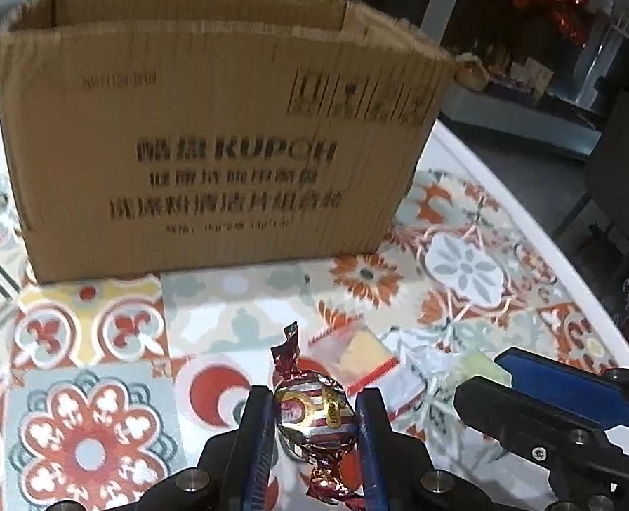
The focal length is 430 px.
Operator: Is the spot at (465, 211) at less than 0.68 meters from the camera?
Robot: Yes
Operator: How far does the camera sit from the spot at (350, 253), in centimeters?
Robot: 30 centimeters
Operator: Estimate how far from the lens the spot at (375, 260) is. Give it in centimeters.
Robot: 31 centimeters
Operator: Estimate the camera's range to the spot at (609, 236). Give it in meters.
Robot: 1.68 meters
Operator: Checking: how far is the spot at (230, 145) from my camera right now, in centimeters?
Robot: 21 centimeters
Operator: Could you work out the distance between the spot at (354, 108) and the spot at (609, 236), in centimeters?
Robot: 200 centimeters
